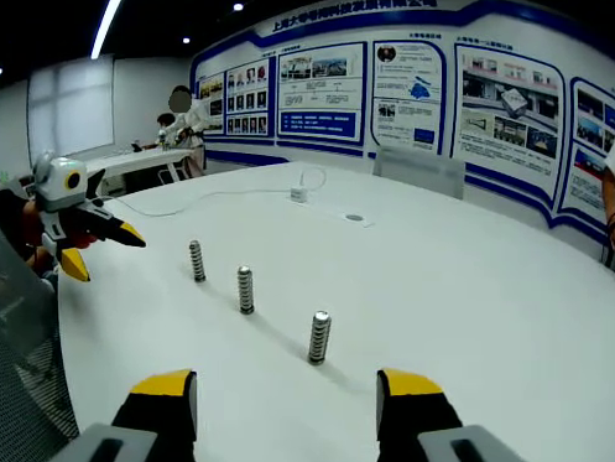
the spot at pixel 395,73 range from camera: 192.8 centimetres
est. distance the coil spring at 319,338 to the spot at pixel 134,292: 25.8 centimetres
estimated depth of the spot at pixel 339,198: 74.8 centimetres
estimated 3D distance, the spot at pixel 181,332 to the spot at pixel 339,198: 59.1 centimetres
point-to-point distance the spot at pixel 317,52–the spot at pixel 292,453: 302.1 centimetres
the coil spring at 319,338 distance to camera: 21.0 centimetres
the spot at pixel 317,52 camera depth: 232.7 centimetres
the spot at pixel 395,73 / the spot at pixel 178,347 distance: 246.8 centimetres
